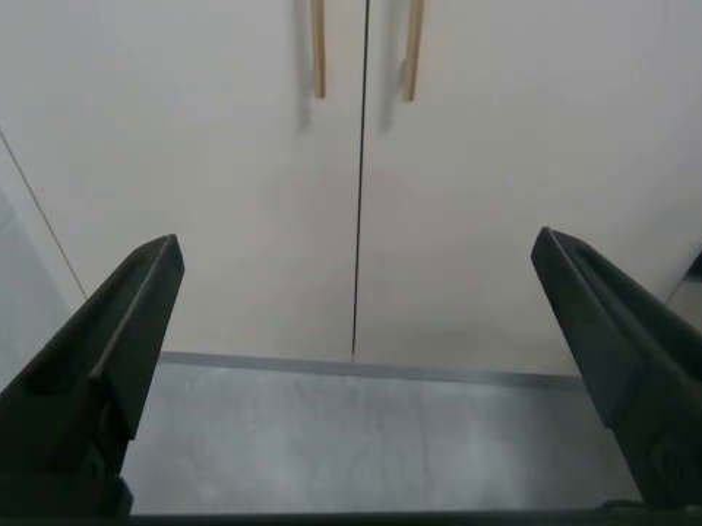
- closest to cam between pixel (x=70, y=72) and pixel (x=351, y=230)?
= pixel (x=70, y=72)
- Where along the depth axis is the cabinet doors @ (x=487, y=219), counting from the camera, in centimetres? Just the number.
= 51.4
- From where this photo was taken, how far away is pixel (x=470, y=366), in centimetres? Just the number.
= 69.5
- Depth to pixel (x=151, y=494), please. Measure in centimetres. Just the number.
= 66.3
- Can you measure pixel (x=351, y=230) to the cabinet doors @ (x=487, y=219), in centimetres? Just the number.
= 14.6
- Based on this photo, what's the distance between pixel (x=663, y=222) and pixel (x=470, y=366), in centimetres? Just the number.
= 30.9
